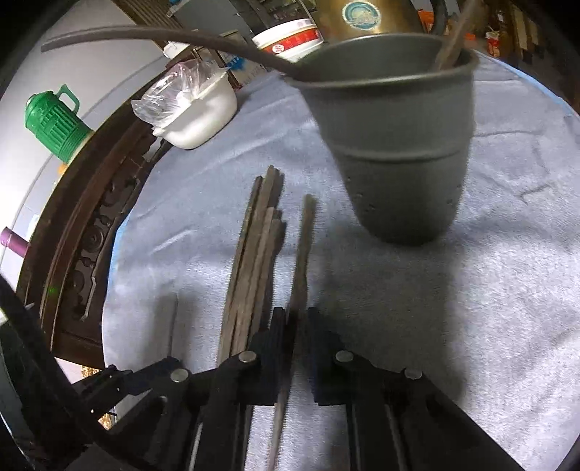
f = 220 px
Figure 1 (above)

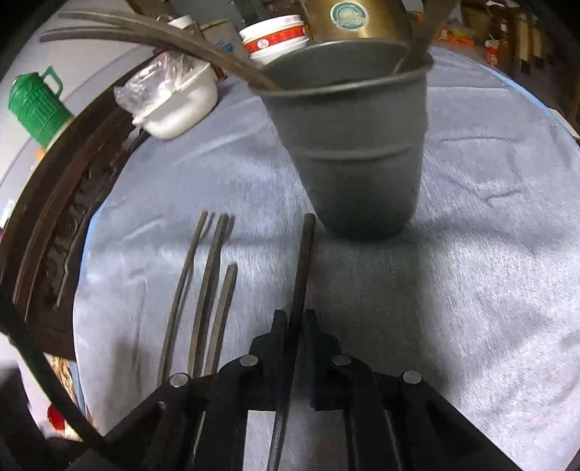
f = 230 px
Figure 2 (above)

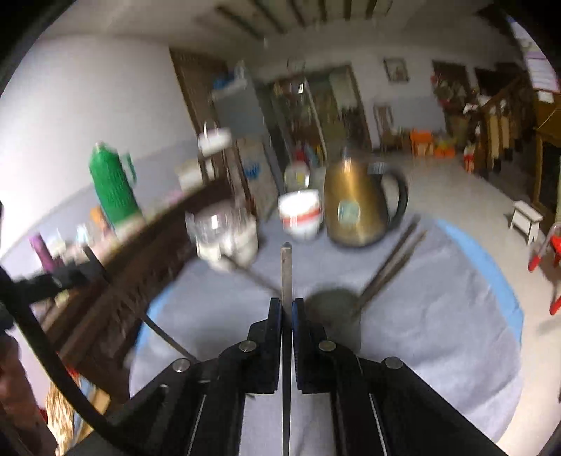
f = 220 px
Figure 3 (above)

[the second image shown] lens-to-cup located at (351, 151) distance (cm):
8.0
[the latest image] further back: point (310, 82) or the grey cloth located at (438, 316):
point (310, 82)
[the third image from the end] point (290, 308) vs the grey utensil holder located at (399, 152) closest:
grey utensil holder located at (399, 152)
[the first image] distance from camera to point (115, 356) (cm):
21.5
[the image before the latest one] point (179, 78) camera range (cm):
27.8
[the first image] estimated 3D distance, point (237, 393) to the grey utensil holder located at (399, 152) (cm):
9.7
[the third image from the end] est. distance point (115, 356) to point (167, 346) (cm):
15.4
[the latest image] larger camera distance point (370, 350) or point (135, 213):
point (135, 213)
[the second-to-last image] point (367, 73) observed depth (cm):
10.1
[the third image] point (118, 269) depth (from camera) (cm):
46.0
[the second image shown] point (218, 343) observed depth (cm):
13.3
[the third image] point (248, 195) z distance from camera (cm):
163.4
